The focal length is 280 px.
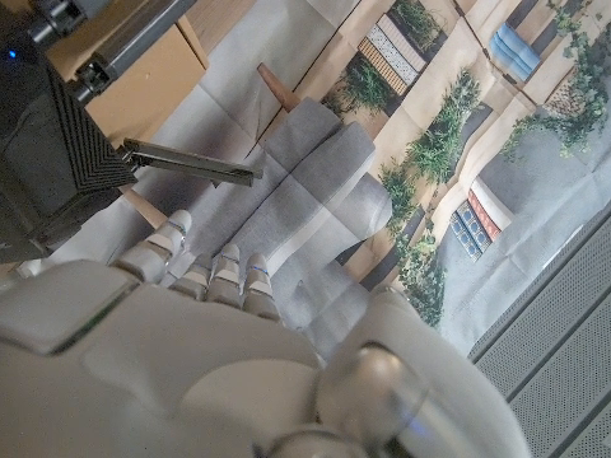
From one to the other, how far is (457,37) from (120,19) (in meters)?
0.689

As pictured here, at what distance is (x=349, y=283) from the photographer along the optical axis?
0.610 m

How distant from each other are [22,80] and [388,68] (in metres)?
0.603

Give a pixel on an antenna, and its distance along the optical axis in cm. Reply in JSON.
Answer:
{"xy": [192, 162], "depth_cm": 28.9}

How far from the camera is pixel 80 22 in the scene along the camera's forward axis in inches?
4.15

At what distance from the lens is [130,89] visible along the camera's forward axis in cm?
22.1

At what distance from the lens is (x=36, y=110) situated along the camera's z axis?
10.8cm

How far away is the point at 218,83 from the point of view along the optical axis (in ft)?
1.703

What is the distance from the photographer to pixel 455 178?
2.168 ft

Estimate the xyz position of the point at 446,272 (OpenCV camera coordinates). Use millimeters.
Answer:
(312, 93, 692)

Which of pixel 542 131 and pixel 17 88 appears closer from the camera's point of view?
pixel 17 88

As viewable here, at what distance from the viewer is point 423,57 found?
0.609 metres

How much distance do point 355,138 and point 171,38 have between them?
1.300 ft

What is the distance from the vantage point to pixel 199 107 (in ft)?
1.684

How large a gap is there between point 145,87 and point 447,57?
614mm

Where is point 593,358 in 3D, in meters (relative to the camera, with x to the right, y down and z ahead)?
(1.018, 0.431, 1.164)

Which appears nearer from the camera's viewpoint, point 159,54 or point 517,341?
point 159,54
